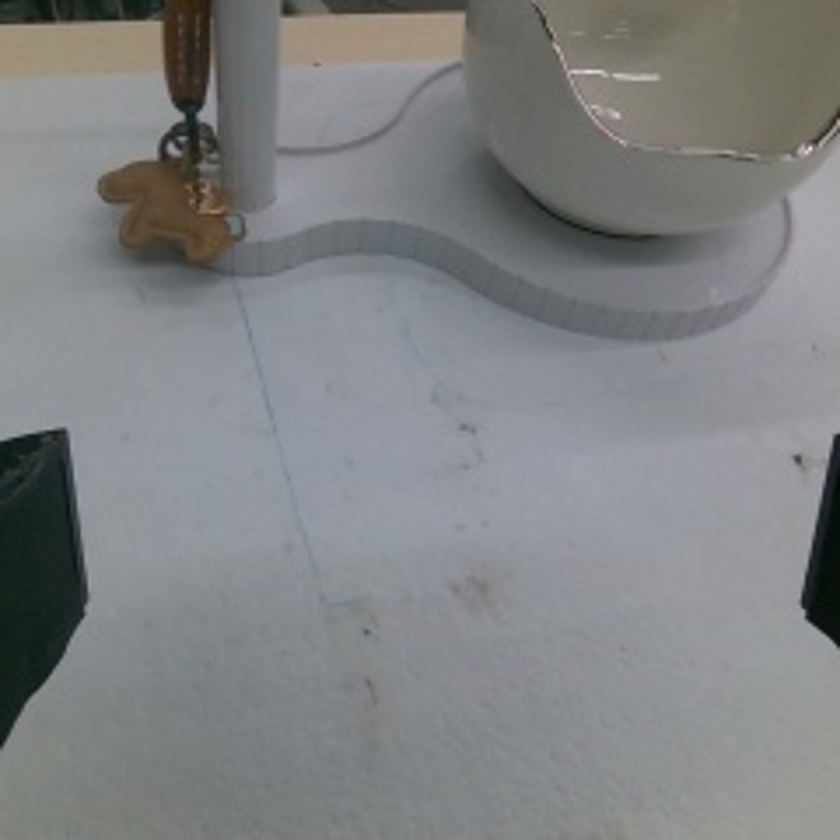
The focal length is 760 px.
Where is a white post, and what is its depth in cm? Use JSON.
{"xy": [246, 134], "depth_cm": 25.1}
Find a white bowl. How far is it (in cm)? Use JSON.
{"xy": [663, 106], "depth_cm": 30.2}
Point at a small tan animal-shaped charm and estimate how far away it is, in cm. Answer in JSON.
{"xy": [180, 211], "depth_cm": 25.9}
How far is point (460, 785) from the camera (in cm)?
18.5
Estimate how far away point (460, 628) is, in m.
0.208
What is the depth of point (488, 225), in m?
0.284
